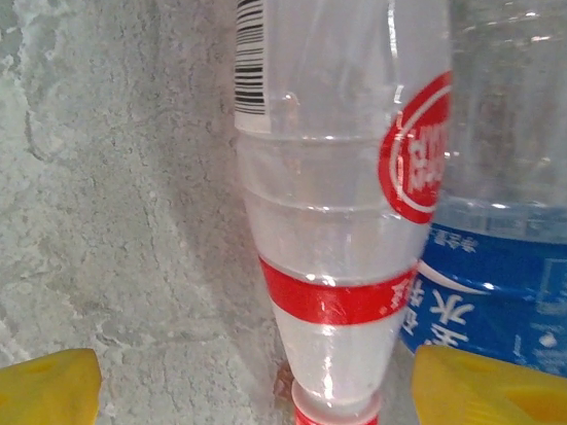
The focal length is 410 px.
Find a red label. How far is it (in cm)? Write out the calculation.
Pixel: (411, 166)
Edge pixels: (406, 217), (418, 94)
Span in pixels = √((418 - 406)² + (217 - 94)²) = 124 px
Actual span ≈ 2.8 cm
Distance = focal length × actual span / span in pixels = 410 × 2.8 / 124 = 9.3 cm
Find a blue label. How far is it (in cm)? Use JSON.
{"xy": [491, 296], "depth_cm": 10.9}
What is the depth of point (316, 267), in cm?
10.4
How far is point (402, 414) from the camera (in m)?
0.182
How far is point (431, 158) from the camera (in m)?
0.095
